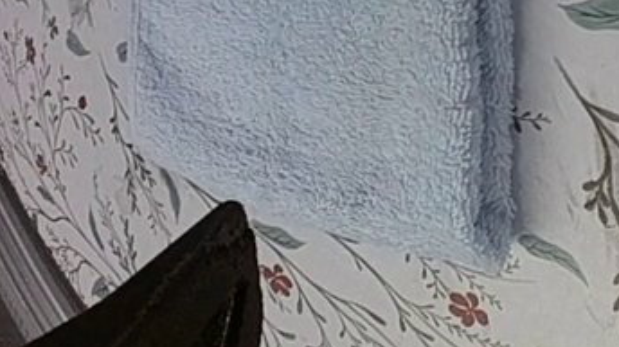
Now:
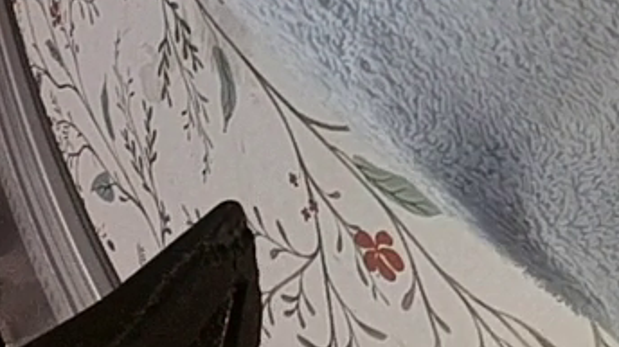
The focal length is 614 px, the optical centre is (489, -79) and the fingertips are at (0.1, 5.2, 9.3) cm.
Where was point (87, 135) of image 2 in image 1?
[82, 252]
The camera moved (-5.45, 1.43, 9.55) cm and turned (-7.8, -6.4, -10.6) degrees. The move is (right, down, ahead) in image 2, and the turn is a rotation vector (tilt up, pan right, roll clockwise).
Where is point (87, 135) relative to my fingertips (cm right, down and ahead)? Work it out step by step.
In image 1: (82, 252)
Lens distortion: too large to triangulate
Estimated depth ≈ 23.8 cm
Right of the camera ≈ -19.2 cm
Down from the camera ≈ 10.2 cm
Offset = (right, down, depth) - fingertips = (-19.2, 10.2, 23.8) - (0.1, 5.2, 9.3) = (-19.3, 5.0, 14.5) cm
Between the fingers? no
